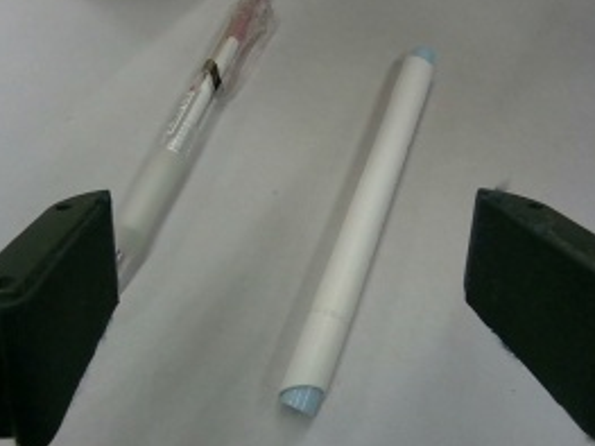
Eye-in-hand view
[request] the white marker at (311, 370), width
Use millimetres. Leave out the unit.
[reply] 12
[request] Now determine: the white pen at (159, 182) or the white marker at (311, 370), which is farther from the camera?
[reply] white pen
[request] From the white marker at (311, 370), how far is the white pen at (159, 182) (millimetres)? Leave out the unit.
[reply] 81
